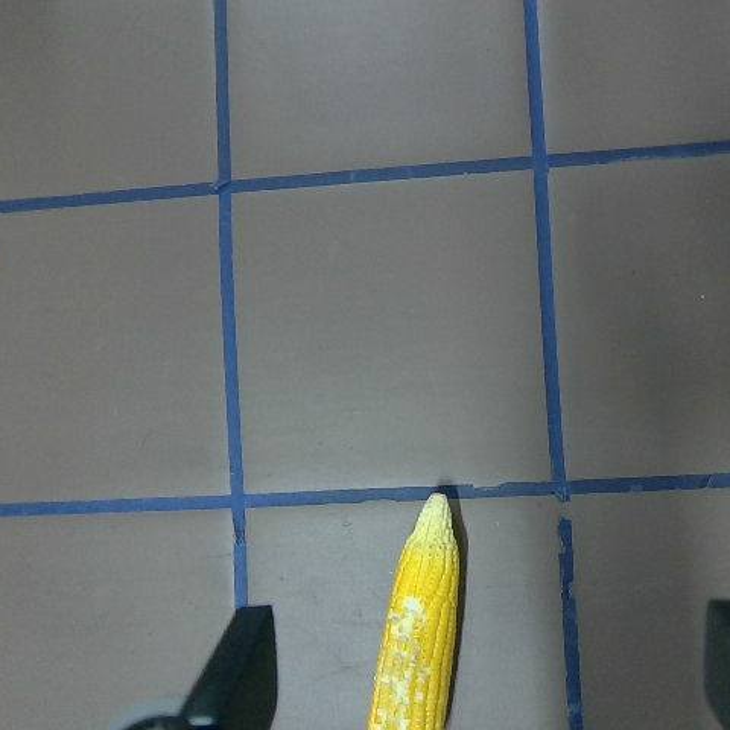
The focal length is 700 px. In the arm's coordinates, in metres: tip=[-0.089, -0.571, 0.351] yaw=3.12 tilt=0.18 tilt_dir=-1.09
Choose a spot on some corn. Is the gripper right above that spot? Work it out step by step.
Corn: at (411, 698)
Where the gripper would land: (491, 472)
Gap right in the image ≈ -0.055 m
Gap up in the image ≈ -0.145 m
Image right, in the arm's axes = (cos(yaw), sin(yaw)) = (cos(3.12), sin(3.12)) = (-1.000, 0.022)
Image up, in the arm's axes = (-sin(yaw), cos(yaw)) = (-0.022, -1.000)
Move = gap right * image right + gap up * image up = -0.055 * (-1.000, 0.022) + (-0.145) * (-0.022, -1.000) = (0.058, 0.144) m
Goal = tip + move = (-0.089, -0.571) + (0.058, 0.144) = (-0.031, -0.427) m
Length of the move = sqrt(0.058^2 + 0.144^2) = 0.155 m
Lined up (within 0.02 m)? 0.155 >= 0.02, so no
